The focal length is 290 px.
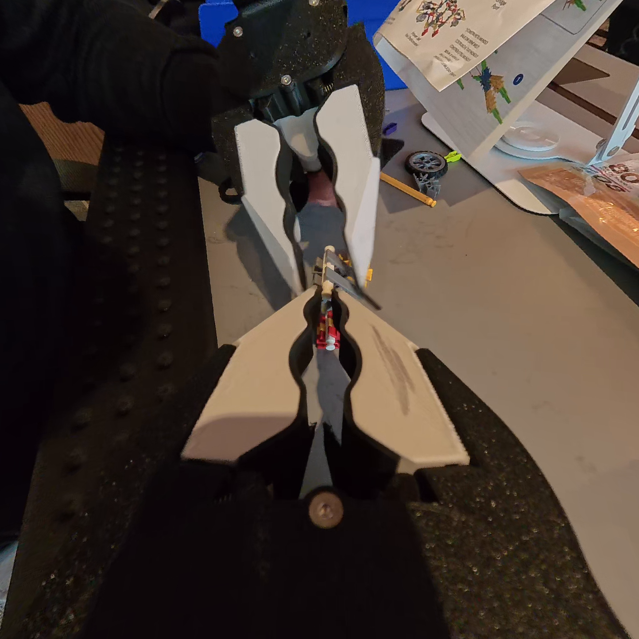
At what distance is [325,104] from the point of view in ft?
0.507

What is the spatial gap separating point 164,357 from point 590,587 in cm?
19.9

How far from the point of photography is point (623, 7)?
1.273 m

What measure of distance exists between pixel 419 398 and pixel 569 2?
289mm

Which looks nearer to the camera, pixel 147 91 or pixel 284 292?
pixel 284 292

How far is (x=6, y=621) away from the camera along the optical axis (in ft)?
0.411

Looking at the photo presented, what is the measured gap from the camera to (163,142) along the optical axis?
32.4 cm

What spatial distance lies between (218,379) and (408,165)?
321 millimetres

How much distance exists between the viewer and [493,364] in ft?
0.637

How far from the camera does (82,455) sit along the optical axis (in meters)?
0.158

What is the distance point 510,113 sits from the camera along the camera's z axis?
0.717ft

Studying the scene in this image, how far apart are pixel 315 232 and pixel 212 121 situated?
0.406 ft

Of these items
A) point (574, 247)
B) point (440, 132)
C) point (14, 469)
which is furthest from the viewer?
point (440, 132)

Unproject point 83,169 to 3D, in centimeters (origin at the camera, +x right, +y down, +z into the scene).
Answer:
(-37.3, -23.7, 48.2)

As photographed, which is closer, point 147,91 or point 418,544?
point 418,544

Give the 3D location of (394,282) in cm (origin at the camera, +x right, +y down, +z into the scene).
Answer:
(6.1, -3.0, 23.7)

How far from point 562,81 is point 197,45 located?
50.7 cm

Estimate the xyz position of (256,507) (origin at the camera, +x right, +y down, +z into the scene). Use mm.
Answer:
(-11, 33, 52)

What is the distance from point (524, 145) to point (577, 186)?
8.3 cm

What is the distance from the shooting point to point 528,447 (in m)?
0.165

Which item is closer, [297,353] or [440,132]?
[297,353]

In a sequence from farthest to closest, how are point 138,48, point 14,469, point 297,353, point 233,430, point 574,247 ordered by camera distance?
point 138,48 → point 574,247 → point 14,469 → point 297,353 → point 233,430

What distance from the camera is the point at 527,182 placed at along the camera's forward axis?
0.294m
